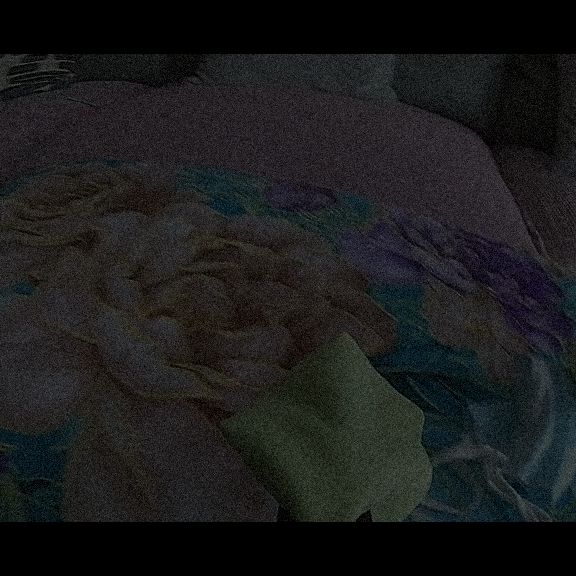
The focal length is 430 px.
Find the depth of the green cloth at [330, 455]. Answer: About 9.3 centimetres.
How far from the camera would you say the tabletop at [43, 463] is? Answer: About 17.3 centimetres.
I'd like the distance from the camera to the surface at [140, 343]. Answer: About 23.8 centimetres.
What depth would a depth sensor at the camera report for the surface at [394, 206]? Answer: About 40.7 centimetres.
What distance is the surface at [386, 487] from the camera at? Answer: About 9.0 centimetres.
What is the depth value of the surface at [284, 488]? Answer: About 8.9 centimetres.
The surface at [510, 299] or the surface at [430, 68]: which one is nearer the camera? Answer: The surface at [510, 299].
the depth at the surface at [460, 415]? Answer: About 21.4 centimetres.
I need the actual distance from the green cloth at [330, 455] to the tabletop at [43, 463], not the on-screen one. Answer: About 16.2 centimetres.
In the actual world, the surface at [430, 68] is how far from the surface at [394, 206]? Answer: About 60.4 centimetres.
